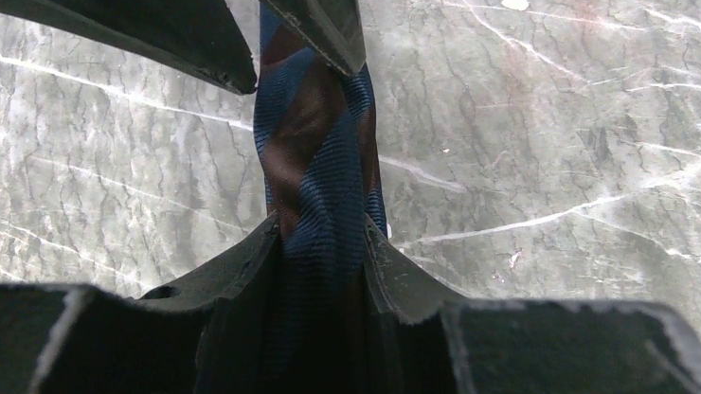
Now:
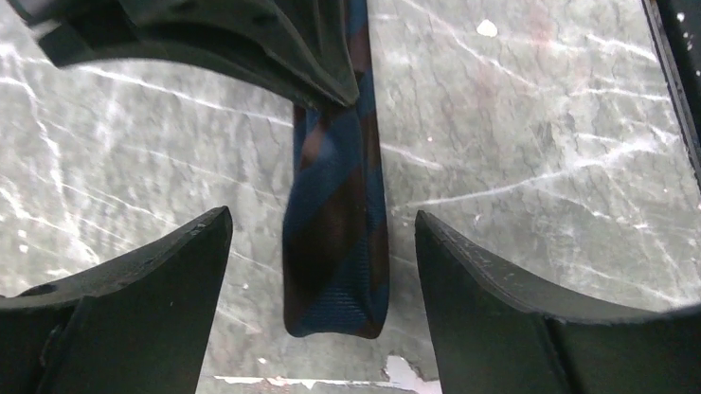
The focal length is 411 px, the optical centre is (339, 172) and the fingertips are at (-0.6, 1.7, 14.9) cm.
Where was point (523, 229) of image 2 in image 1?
[576, 273]
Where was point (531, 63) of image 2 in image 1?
[576, 48]
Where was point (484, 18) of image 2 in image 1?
out of view
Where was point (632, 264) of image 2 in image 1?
out of view
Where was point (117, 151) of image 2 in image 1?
[26, 166]
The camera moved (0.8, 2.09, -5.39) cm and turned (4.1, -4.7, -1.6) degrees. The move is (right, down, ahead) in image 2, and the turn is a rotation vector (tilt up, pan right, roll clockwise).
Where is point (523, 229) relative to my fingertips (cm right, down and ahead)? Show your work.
In image 1: (576, 273)
Lens distortion: small
With the camera's turn undone = (576, 273) rotated by (-4.1, 4.7, 1.6) degrees = (626, 319)
Shift in x = 626 − 523 = 103 px
Pixels from centre = 626 − 339 = 287 px
Depth = (focal length × move right − pixels from centre × move ahead) ÷ shift = (411 × 0.8 − 287 × (-5.39)) ÷ 103 = (328.8 − (-1546.93)) ÷ 103 = 1875.73 ÷ 103 = 18.2 cm
Right of the camera = (x − centre x) × depth ÷ focal length = (523 − 339) × 18.2 ÷ 411 = 8.1 cm
Down from the camera = (y − centre y) × depth ÷ focal length = (229 − 172) × 18.2 ÷ 411 = 2.5 cm
From the fingertips = (right, down, depth) − fingertips = (8.1, 2.5, 18.2) − (-0.6, 1.7, 14.9) = (8.7, 0.8, 3.3) cm
Between the fingers? no
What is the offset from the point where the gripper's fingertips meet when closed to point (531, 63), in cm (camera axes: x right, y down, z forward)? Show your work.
In image 1: (576, 48)
Lens distortion: small
With the camera's turn undone = (576, 48) rotated by (-4.1, 4.7, 1.6) degrees = (621, 81)
Shift in x = 621 − 531 = 90 px
Pixels from centre = 621 − 339 = 282 px
Depth = (focal length × move right − pixels from centre × move ahead) ÷ shift = (411 × 0.8 − 282 × (-5.39)) ÷ 90 = (328.8 − (-1519.98)) ÷ 90 = 1848.78 ÷ 90 = 20.5 cm
Right of the camera ≈ 9.8 cm
Down from the camera ≈ -5.5 cm
From the fingertips = (right, down, depth) − fingertips = (9.8, -5.5, 20.5) − (-0.6, 1.7, 14.9) = (10.4, -7.2, 5.6) cm
Between the fingers? no
